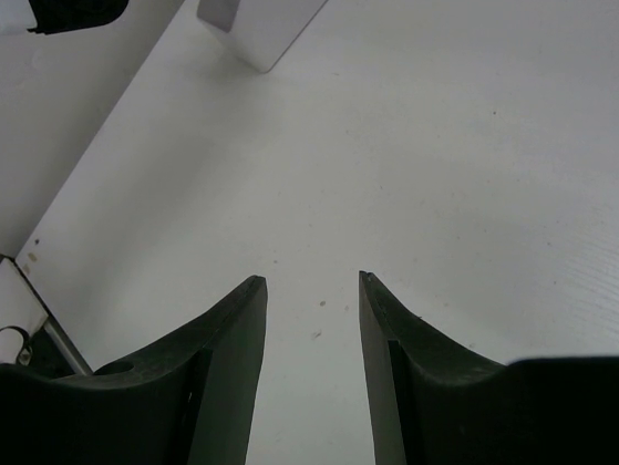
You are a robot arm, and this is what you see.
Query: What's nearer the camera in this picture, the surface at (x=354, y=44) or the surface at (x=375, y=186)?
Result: The surface at (x=375, y=186).
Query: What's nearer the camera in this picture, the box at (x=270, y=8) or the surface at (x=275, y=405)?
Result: The surface at (x=275, y=405).
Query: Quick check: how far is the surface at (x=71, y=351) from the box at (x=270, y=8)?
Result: Around 46.5 centimeters.
